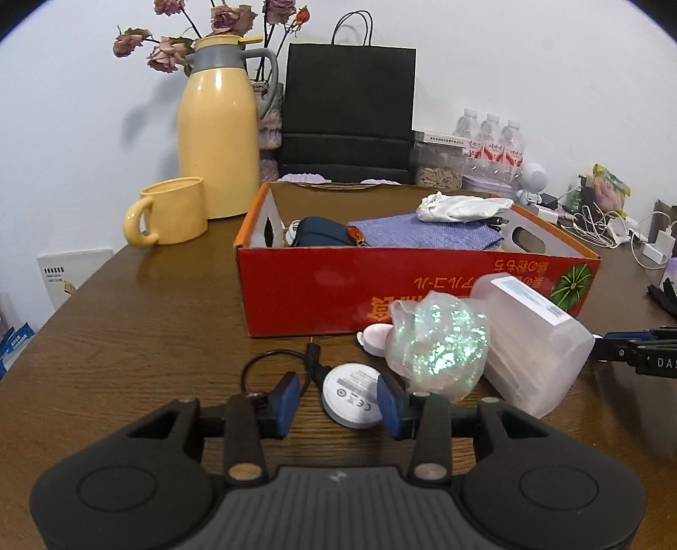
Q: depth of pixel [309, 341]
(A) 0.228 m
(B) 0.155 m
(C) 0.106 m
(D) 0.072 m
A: (A)
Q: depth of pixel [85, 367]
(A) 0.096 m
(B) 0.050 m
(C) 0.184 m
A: (C)
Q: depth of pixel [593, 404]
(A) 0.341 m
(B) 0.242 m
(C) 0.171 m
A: (C)
